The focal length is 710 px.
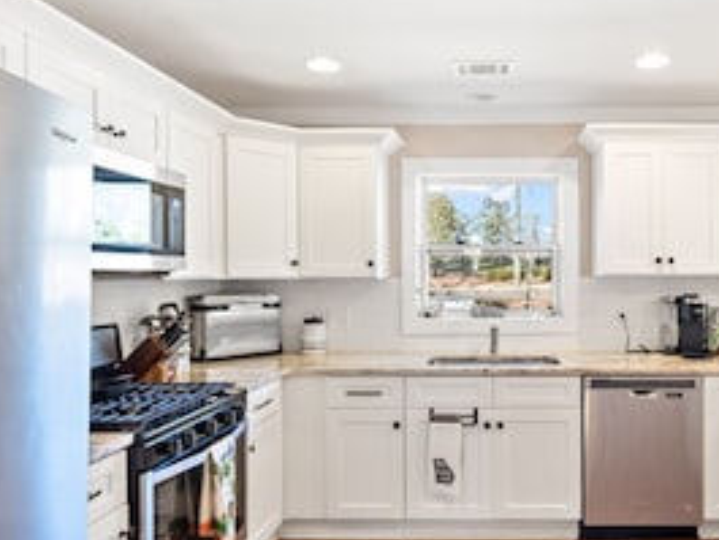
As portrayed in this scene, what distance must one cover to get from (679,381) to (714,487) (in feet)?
1.88

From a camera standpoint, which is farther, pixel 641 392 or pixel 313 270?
pixel 313 270

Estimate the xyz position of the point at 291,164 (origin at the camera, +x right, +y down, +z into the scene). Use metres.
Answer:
(-0.33, -0.59, 4.16)

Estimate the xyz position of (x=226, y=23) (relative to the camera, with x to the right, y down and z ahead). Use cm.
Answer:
(-51, -102, 317)

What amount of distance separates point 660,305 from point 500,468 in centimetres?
148

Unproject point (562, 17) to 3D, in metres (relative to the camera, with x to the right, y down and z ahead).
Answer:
(0.84, -1.02, 2.81)

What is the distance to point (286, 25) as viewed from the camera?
124 inches

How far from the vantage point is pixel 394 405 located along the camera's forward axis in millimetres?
3639

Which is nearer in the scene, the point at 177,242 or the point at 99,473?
the point at 99,473

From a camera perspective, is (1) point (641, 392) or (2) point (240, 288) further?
(2) point (240, 288)

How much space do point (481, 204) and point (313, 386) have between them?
1530mm

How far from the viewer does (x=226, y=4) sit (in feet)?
9.73

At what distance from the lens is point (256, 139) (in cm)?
409

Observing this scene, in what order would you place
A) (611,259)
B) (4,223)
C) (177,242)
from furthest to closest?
(611,259) > (177,242) > (4,223)

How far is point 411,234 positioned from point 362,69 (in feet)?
3.63

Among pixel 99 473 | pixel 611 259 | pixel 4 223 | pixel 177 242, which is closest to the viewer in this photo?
pixel 4 223

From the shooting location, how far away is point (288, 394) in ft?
12.3

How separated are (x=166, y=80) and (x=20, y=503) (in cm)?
232

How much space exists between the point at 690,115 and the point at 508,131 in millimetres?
1119

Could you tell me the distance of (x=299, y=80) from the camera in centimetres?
396

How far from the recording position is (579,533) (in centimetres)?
347

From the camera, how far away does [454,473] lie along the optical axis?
3.55 meters

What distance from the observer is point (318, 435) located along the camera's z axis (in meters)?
3.73
